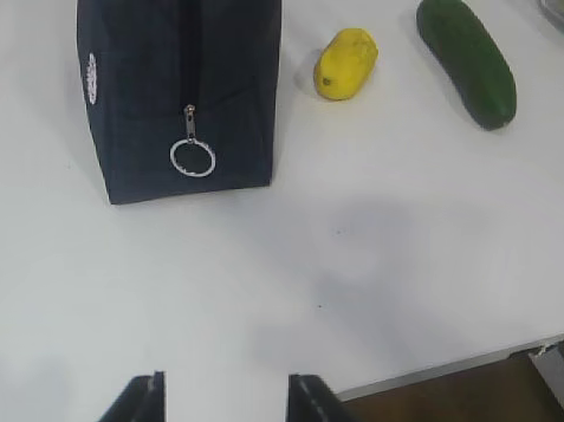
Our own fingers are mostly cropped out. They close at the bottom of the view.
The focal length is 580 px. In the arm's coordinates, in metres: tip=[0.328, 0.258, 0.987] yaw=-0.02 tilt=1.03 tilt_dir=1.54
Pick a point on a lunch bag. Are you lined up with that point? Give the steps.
Lunch bag: pixel (177, 82)
Spot straight below the gripper: below the image
Error right in the image ≈ -0.025 m
Error up in the image ≈ 0.244 m
Image right, in the arm's axes = (cos(yaw), sin(yaw)) = (cos(-0.02), sin(-0.02)) = (1.000, -0.020)
Image up, in the arm's axes = (-sin(yaw), cos(yaw)) = (0.020, 1.000)
Move = error right * image right + error up * image up = -0.025 * (1.000, -0.020) + 0.244 * (0.020, 1.000) = (-0.020, 0.244) m
Goal = tip + move = (0.328, 0.258) + (-0.020, 0.244) = (0.308, 0.502) m
Distance to move = sqrt((-0.020)^2 + 0.244^2) = 0.245 m
Lined up (within 0.02 m)? 0.245 >= 0.02, so no
